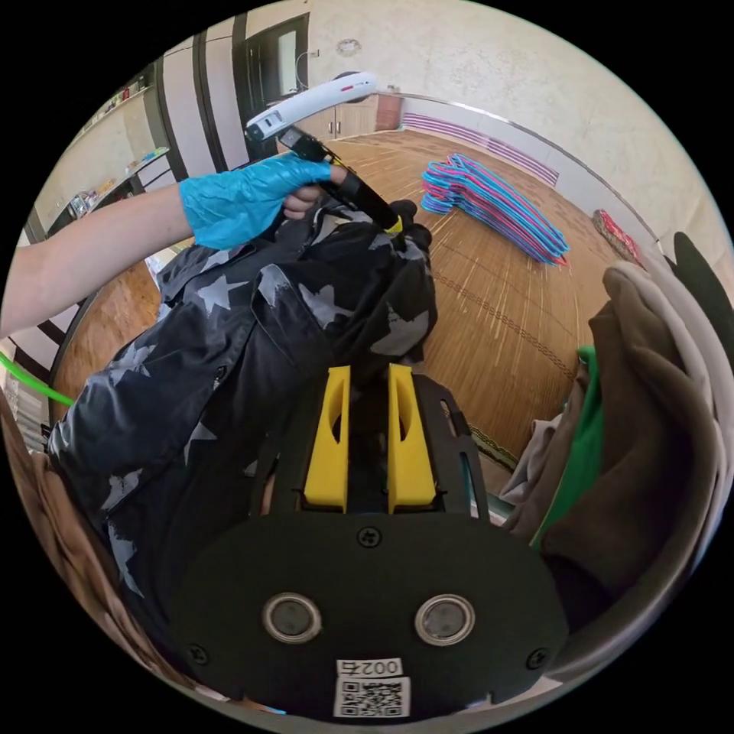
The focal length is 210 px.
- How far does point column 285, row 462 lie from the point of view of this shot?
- About 66 mm
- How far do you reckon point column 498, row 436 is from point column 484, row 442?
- About 23 mm
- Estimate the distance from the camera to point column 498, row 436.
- About 229 mm
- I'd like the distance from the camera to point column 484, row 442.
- About 225 mm
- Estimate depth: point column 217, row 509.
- About 157 mm
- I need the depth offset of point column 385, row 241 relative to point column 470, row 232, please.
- About -85 mm
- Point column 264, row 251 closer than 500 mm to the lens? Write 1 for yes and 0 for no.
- 1
